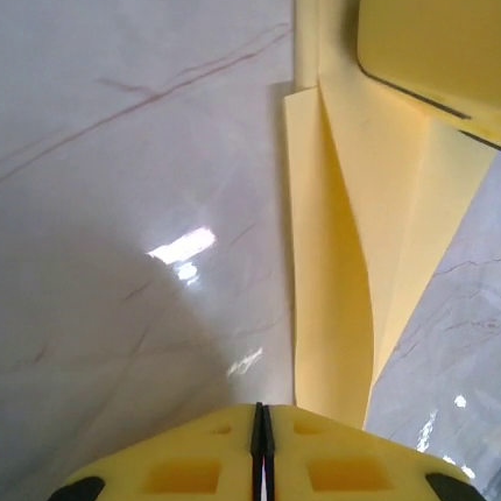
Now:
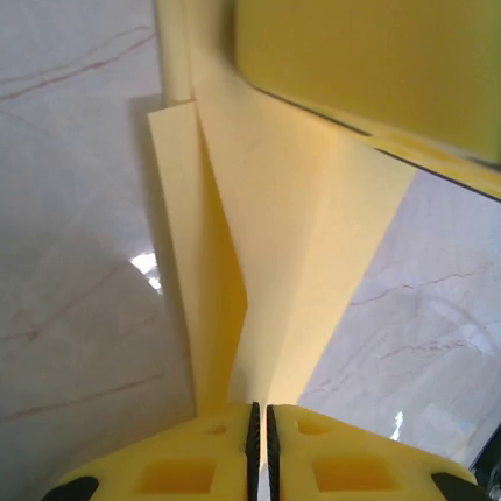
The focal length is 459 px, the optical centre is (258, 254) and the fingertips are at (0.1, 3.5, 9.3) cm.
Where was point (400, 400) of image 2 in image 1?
[458, 373]
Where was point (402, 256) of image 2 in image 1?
[470, 234]
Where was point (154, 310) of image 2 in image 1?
[271, 268]
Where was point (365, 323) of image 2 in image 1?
[433, 294]
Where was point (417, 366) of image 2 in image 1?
[476, 342]
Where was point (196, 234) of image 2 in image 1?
[308, 203]
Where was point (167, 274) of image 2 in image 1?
[284, 237]
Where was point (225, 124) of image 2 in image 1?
[340, 107]
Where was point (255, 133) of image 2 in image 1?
[362, 115]
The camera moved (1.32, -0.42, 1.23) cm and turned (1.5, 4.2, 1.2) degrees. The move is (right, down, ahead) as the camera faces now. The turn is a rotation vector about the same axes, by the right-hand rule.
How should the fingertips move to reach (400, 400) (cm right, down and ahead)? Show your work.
In image 1: (458, 373)
Lens distortion: small
Without the rotation = (458, 373) rotated by (-1.5, -4.2, -1.2) degrees = (423, 379)
Disparity in x = 423 - 400 = 23 px
Pixels from centre = 423 - 258 = 165 px
Depth = (focal length · move right - pixels from centre · move ahead) / disparity = (459 · 1.32 - 165 · 1.23) / 23 = (605.88 - 202.95) / 23 = 402.93 / 23 = 17.5 cm
Right of the camera = (x - centre x) · depth / focal length = (400 - 258) · 17.5 / 459 = 5.4 cm
Down from the camera = (y - centre y) · depth / focal length = (400 - 254) · 17.5 / 459 = 5.6 cm
Offset = (right, down, depth) - fingertips = (5.4, 5.6, 17.5) - (0.1, 3.5, 9.3) = (5.3, 2.1, 8.2) cm
Between the fingers? no
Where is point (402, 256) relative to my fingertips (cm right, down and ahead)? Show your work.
In image 1: (470, 234)
Lens distortion: small
Without the rotation = (470, 234) rotated by (-1.5, -4.2, -1.2) degrees = (430, 243)
Disparity in x = 430 - 402 = 28 px
Pixels from centre = 430 - 258 = 172 px
Depth = (focal length · move right - pixels from centre · move ahead) / disparity = (459 · 1.32 - 172 · 1.23) / 28 = (605.88 - 211.56) / 28 = 394.32 / 28 = 14.1 cm
Right of the camera = (x - centre x) · depth / focal length = (402 - 258) · 14.1 / 459 = 4.4 cm
Down from the camera = (y - centre y) · depth / focal length = (256 - 254) · 14.1 / 459 = 0.1 cm
Offset = (right, down, depth) - fingertips = (4.4, 0.1, 14.1) - (0.1, 3.5, 9.3) = (4.3, -3.4, 4.8) cm
Between the fingers? no
